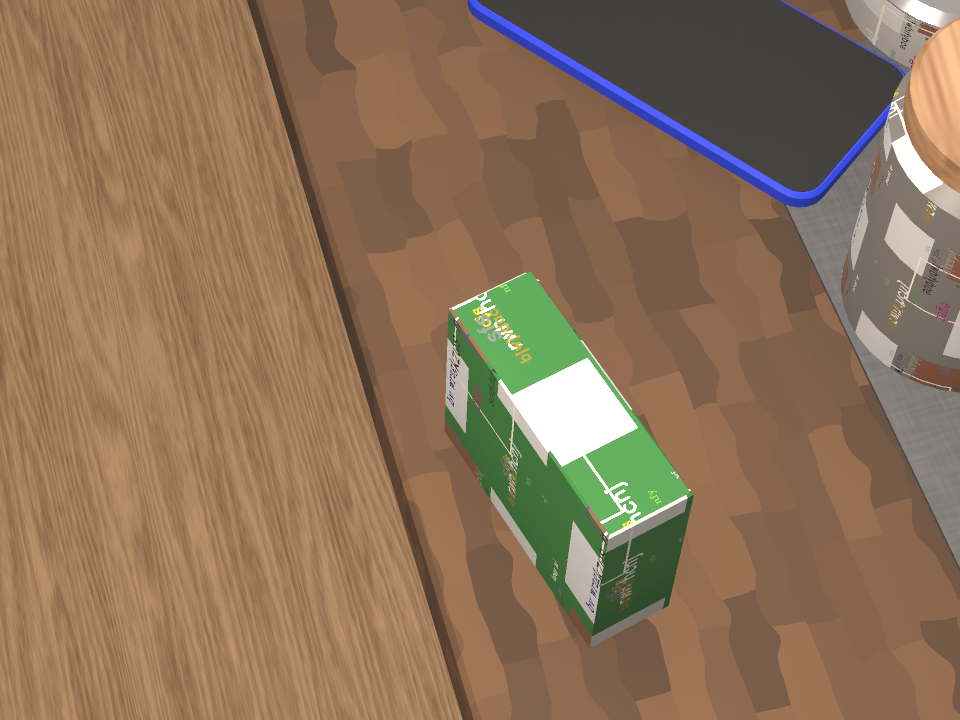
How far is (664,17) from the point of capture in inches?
32.87

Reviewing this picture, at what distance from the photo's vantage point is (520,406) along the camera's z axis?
0.67 meters

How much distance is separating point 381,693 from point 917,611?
2.546 feet

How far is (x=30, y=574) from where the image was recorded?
149.1 centimetres

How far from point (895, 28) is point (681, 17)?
0.260 ft

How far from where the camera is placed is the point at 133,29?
1.75m

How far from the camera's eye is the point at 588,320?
0.77 m

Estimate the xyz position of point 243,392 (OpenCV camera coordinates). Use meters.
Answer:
(-0.167, 0.023, 1.572)

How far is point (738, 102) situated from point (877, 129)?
0.170ft

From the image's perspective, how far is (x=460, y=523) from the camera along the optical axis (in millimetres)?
729

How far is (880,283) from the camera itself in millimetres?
733

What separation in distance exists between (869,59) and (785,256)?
0.299 ft

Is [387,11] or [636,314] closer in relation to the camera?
[636,314]

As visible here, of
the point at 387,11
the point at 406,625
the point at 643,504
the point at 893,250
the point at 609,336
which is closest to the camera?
the point at 643,504

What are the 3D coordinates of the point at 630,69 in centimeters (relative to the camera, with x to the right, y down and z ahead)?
(5.6, -10.7, 82.1)

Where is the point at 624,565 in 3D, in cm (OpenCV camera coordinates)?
(4.3, 6.1, 66.6)

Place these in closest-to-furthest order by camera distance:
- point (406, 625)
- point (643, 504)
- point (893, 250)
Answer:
point (643, 504), point (893, 250), point (406, 625)

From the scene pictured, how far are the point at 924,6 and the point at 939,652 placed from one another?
242 millimetres

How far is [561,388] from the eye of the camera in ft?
2.19

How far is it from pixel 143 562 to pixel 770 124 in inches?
31.37

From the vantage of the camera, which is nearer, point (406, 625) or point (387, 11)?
point (387, 11)

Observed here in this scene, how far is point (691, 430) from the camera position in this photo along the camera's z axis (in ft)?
2.46
